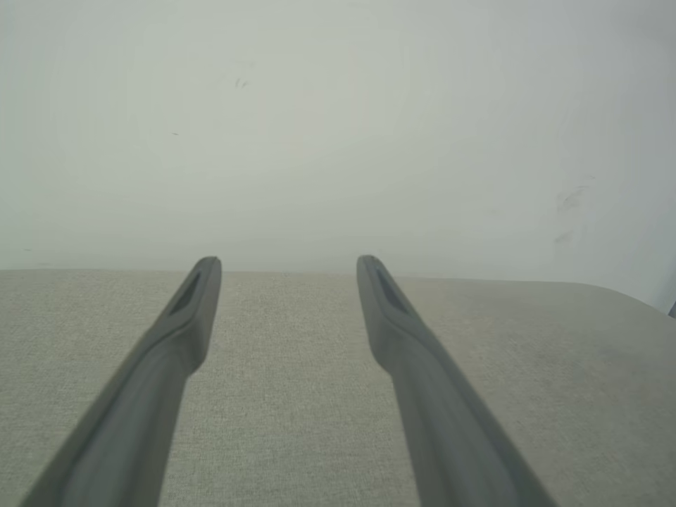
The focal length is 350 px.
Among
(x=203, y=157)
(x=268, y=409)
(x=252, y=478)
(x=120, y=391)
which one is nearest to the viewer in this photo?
(x=120, y=391)

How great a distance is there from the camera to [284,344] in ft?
1.113

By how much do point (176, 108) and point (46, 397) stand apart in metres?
0.455

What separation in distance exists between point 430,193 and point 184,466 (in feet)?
2.060

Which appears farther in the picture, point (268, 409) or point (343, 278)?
point (343, 278)

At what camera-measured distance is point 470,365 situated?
0.362 meters

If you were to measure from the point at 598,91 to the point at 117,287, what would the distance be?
918 millimetres

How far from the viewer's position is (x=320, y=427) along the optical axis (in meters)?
0.265

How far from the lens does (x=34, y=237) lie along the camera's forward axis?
0.558 meters

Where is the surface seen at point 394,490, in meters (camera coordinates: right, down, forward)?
(0.037, 0.156, 0.234)

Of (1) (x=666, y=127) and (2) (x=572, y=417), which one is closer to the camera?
(2) (x=572, y=417)

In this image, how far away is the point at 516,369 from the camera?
1.206ft

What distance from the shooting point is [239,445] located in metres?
0.238

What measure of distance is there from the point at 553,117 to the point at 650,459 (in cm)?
62.5

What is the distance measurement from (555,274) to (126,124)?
98.5cm

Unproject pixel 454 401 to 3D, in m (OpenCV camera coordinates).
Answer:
(0.020, 0.026, 0.064)

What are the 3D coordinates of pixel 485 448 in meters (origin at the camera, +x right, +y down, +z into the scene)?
(0.023, 0.031, 0.057)

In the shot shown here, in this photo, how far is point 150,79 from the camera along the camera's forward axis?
0.503m

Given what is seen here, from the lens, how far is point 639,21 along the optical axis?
664mm

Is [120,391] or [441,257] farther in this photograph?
[441,257]

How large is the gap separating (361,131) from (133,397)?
620 mm

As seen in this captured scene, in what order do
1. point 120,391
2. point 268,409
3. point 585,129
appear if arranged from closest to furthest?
point 120,391 → point 268,409 → point 585,129

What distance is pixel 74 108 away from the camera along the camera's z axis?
0.491 meters
